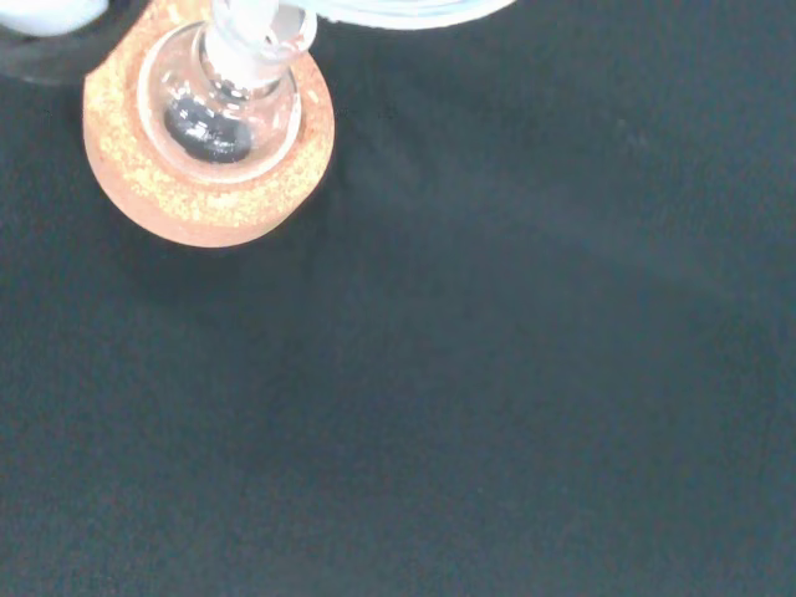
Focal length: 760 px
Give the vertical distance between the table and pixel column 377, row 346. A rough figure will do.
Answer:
Roughly 0 in.
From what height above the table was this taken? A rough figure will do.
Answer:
Roughly 10 in.
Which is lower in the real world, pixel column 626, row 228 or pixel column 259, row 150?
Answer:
Pixel column 626, row 228.
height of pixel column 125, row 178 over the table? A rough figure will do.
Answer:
Roughly 1 in.
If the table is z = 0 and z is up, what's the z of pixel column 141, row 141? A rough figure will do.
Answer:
Roughly 1 in.
